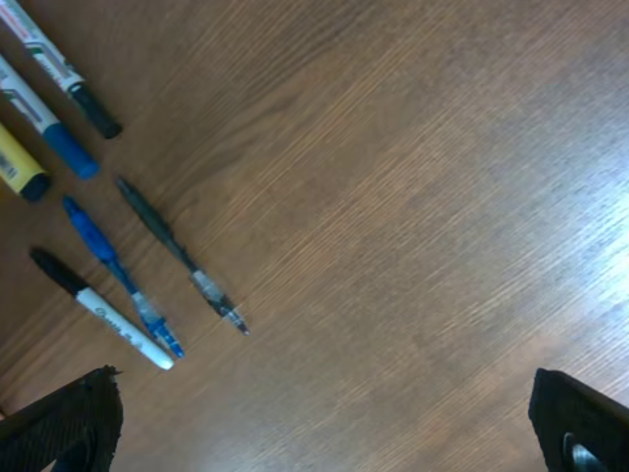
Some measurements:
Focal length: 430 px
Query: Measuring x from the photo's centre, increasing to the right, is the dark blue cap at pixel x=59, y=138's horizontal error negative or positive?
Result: negative
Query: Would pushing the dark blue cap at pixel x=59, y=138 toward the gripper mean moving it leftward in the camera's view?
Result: no
